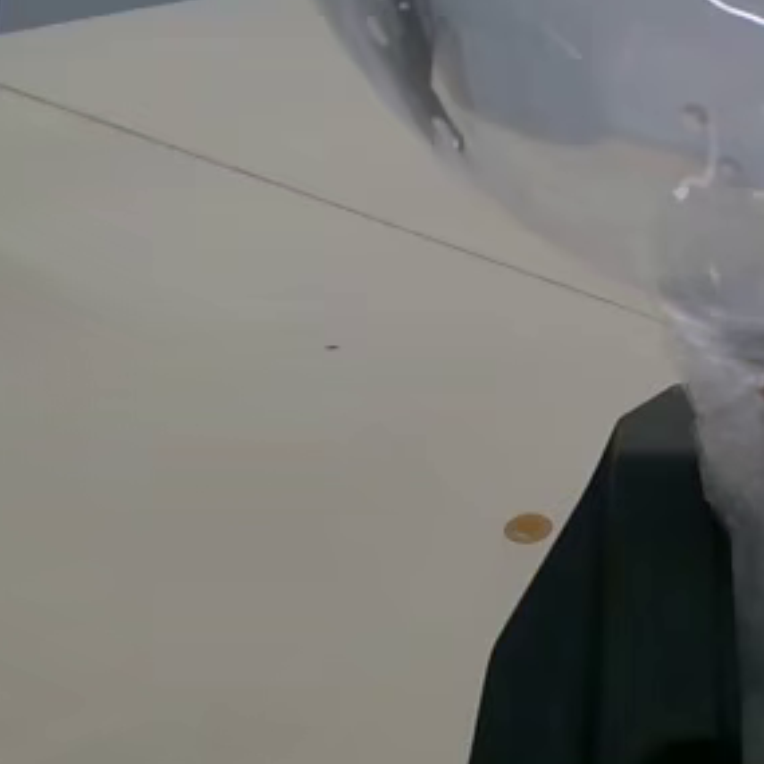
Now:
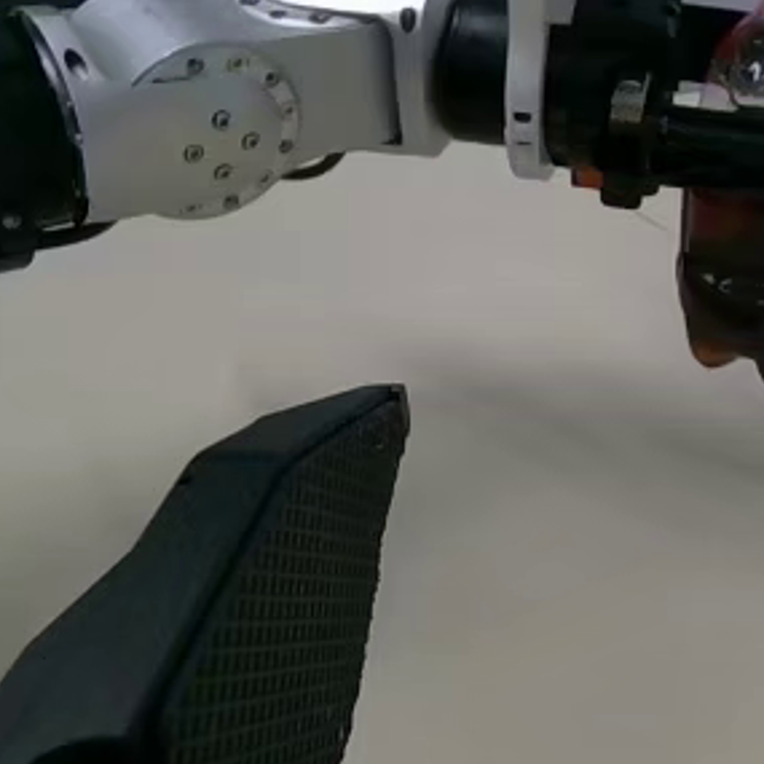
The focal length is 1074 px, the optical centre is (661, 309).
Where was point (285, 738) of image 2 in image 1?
on the gripper
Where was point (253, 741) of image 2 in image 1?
on the gripper
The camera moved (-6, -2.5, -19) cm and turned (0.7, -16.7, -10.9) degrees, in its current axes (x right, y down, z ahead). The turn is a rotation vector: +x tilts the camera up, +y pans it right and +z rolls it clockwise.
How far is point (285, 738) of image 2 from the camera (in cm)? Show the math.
Match in image 1: it moves with the camera, so can't triangulate
Estimated depth ≈ 7.1 cm
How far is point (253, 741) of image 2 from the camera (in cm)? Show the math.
Match in image 1: it moves with the camera, so can't triangulate
Estimated depth ≈ 6.7 cm
